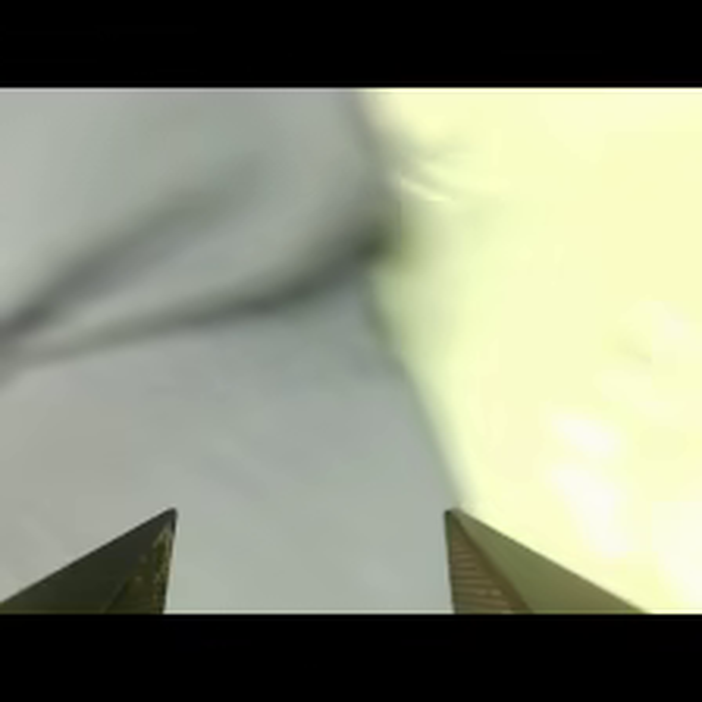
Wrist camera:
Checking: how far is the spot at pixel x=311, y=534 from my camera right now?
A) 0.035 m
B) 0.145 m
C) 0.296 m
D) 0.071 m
C

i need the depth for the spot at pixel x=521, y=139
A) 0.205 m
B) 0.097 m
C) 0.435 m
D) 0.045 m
A

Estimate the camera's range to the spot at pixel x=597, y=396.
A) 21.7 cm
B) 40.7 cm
A

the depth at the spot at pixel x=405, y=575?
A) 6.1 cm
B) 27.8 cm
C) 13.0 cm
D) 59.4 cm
B

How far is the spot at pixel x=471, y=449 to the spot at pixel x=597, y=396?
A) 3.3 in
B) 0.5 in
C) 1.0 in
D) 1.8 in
D

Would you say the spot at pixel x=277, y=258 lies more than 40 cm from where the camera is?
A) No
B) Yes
A

